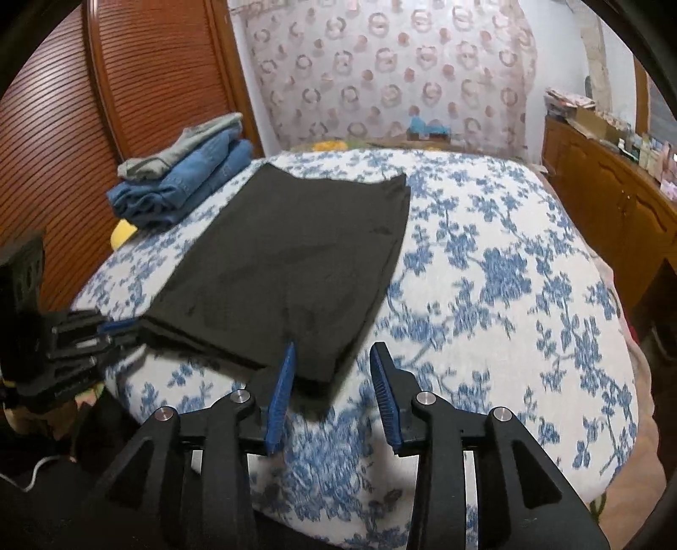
Depth to the point at column 187, row 175, please. Report lengths in mm. Number only. Answer: 329
Less than 250 mm between the lens and the point at column 445, row 309? Answer: Yes.
Quick one: depth of the point at column 224, row 90, in mm? Number only. Answer: 993
What distance is the point at column 157, row 305 from the camera at, in mm? Number only. Answer: 178
How far is the point at column 406, row 215 away from the point at column 187, row 175, in mm? Number only. Answer: 319
Is it the case that the point at column 424, row 204 lies farther from the camera than the point at column 227, row 401? Answer: Yes.
Checking: how far is the point at column 406, row 215 from my camera right now, in mm? Number only. Answer: 253
What's the distance between the point at column 157, row 305 and the point at column 224, row 90, in mm? Number only. Answer: 1350
